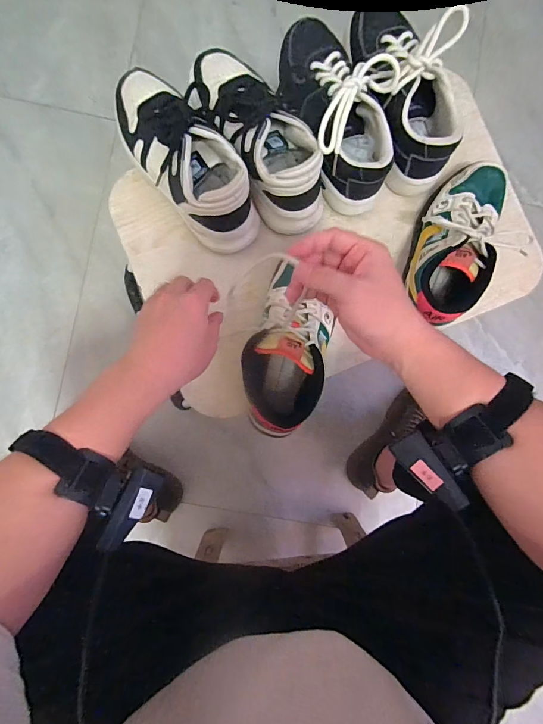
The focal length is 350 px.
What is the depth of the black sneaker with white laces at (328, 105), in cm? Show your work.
Opposite edges: (293, 22), (373, 203)
Real size across the line of sight: about 27.2 cm
Apparent size = sqrt((373 - 293)^2 + (203 - 22)^2) = 198 px
Depth = focal length * real size / apparent size = 350 * 27.2 / 198 = 48.1 cm
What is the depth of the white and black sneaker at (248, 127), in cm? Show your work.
Opposite edges: (207, 50), (316, 224)
Real size across the line of sight: about 27.9 cm
Apparent size = sqrt((316 - 207)^2 + (224 - 50)^2) = 205 px
Depth = focal length * real size / apparent size = 350 * 27.9 / 205 = 47.6 cm
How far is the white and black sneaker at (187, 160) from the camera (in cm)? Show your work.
Opposite edges: (119, 80), (253, 240)
Real size across the line of sight: about 27.9 cm
Apparent size = sqrt((253 - 119)^2 + (240 - 80)^2) = 209 px
Depth = focal length * real size / apparent size = 350 * 27.9 / 209 = 46.7 cm
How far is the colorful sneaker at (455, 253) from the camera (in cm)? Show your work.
Opposite edges: (479, 162), (436, 326)
Real size across the line of sight: about 23.7 cm
Apparent size = sqrt((479 - 436)^2 + (326 - 162)^2) = 170 px
Depth = focal length * real size / apparent size = 350 * 23.7 / 170 = 48.8 cm
